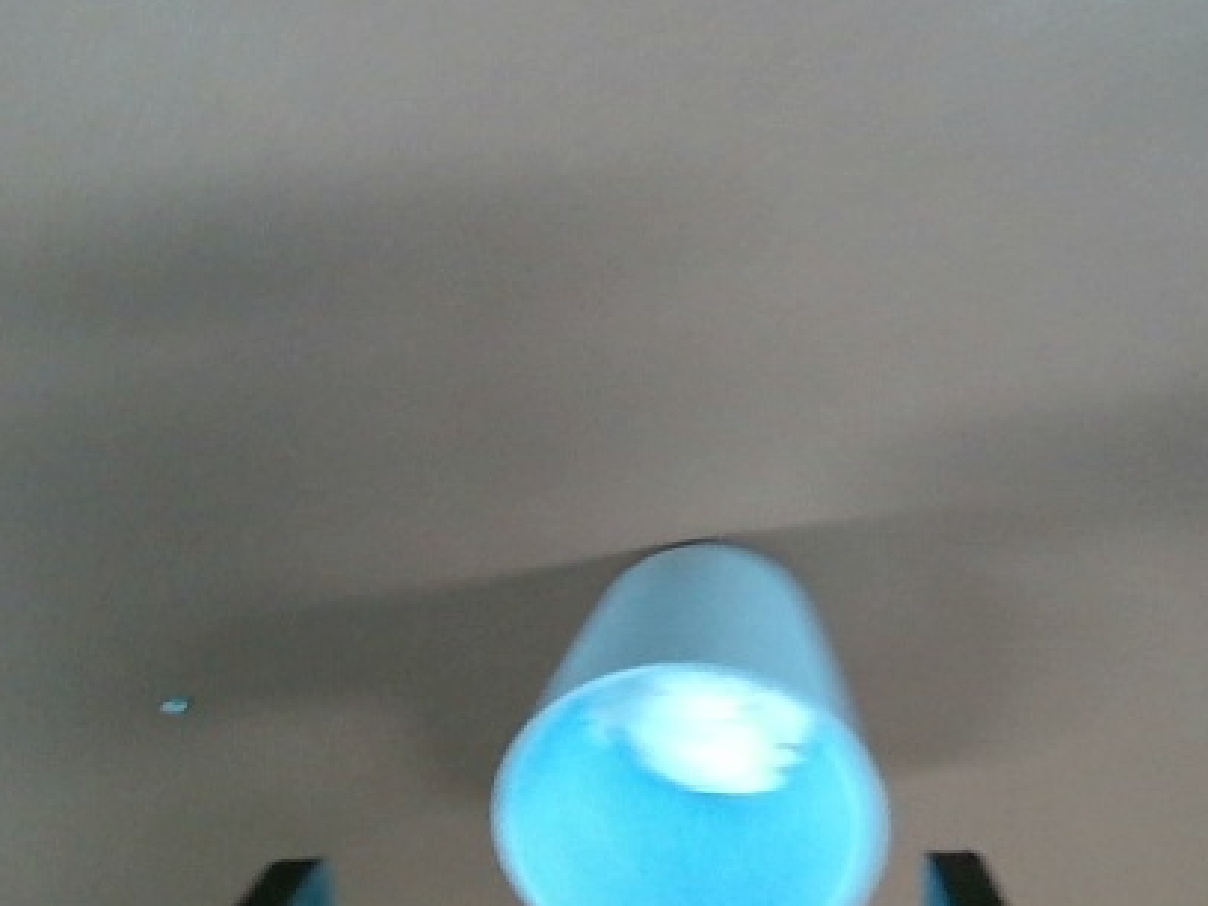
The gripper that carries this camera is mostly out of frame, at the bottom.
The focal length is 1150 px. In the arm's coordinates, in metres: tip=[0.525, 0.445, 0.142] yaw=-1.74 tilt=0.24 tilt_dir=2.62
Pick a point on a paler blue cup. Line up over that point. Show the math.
Paler blue cup: at (691, 797)
Going straight down, the gripper lands at: (680, 645)
Error right in the image ≈ -0.002 m
Error up in the image ≈ -0.062 m
Image right, in the arm's axes = (cos(yaw), sin(yaw)) = (cos(-1.74), sin(-1.74)) = (-0.168, -0.986)
Image up, in the arm's axes = (-sin(yaw), cos(yaw)) = (0.986, -0.168)
Move = error right × image right + error up × image up = -0.002 × (-0.168, -0.986) + (-0.062) × (0.986, -0.168) = (-0.061, 0.012) m
Target = tip + move = (0.525, 0.445) + (-0.061, 0.012) = (0.464, 0.457) m
Distance to move = √((-0.061)² + 0.012²) = 0.062 m
Lined up before moving (within 0.02 m)? 0.062 ≥ 0.02, so no
